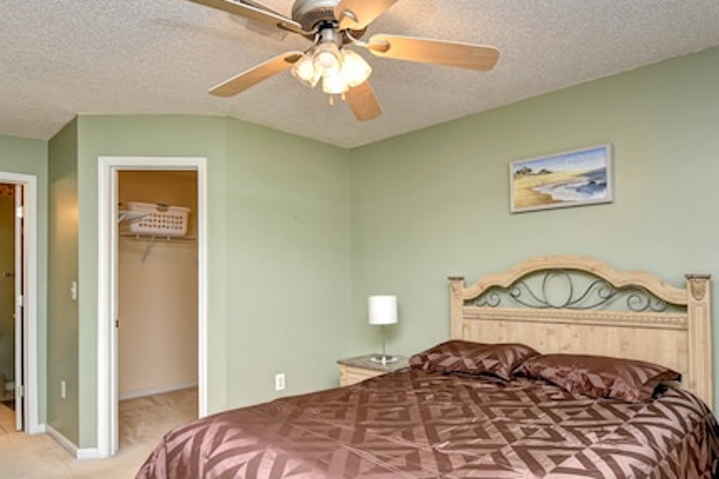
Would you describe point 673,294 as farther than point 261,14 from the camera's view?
Yes

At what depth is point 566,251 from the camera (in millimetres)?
3243

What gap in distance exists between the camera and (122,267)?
5.81 meters

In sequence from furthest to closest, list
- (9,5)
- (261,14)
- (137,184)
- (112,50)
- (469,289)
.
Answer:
(137,184) > (469,289) > (112,50) > (9,5) > (261,14)

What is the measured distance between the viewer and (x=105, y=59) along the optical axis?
2975 millimetres

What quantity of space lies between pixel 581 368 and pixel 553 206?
3.76 ft

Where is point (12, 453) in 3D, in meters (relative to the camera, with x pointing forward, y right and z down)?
(4.01, -2.55, 1.59)

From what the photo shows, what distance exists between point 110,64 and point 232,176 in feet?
3.80

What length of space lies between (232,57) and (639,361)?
2.77 meters

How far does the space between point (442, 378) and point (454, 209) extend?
1.42 m

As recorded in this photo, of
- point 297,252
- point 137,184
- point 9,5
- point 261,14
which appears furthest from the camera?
point 137,184

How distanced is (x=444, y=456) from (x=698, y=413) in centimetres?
150

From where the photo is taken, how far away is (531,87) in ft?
10.8

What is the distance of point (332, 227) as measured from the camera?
4.70 metres

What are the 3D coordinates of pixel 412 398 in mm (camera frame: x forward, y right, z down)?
(2542, 274, 794)

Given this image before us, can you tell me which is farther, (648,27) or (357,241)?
(357,241)

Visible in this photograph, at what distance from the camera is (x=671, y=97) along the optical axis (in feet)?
9.24

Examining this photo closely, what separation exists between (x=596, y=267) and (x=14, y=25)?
3.33m

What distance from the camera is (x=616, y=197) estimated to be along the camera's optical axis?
302 centimetres

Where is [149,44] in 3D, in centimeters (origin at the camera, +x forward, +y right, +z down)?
(278, -108, -101)

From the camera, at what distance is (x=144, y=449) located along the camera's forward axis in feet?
13.1

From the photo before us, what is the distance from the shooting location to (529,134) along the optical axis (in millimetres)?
3479

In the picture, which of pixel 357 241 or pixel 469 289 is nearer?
pixel 469 289
